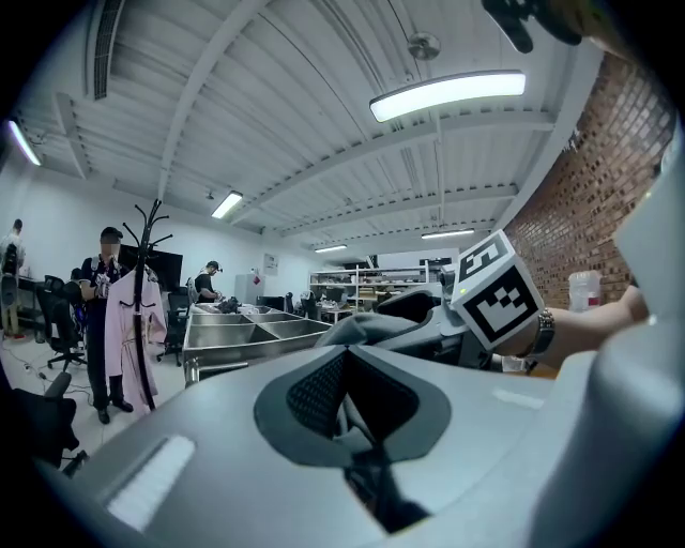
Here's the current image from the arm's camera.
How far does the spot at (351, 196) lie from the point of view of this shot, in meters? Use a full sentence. Measured from the camera, the spot at (351, 196) is 2.733 meters away.
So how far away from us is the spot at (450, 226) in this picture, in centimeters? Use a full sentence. The camera sees the spot at (450, 226) at a depth of 348.3 centimeters.
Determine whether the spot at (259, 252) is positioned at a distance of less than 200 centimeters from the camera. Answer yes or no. No
